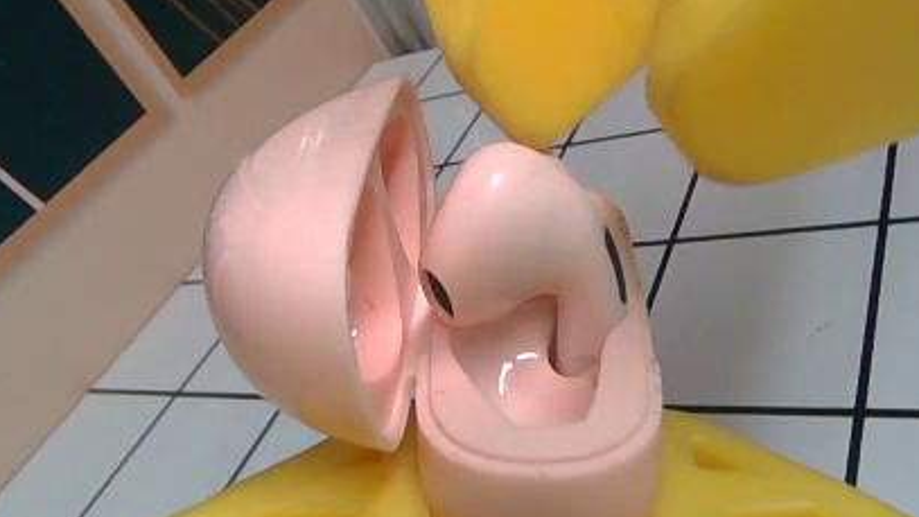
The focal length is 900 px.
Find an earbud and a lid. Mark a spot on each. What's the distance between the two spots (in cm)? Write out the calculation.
Earbud: pixel (520, 233), depth ≈ 7.5 cm
Lid: pixel (319, 222), depth ≈ 7.0 cm
Offset across the image ≈ 1.6 cm
Depth offset = 7.5 - 7.0 = 0.5 cm
Total distance = √(offset across the image² + depth offset²) = √(1.6² + 0.5²) = 1.7 cm
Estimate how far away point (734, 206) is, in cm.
43.9
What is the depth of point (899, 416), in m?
0.31
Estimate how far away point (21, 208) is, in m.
0.58
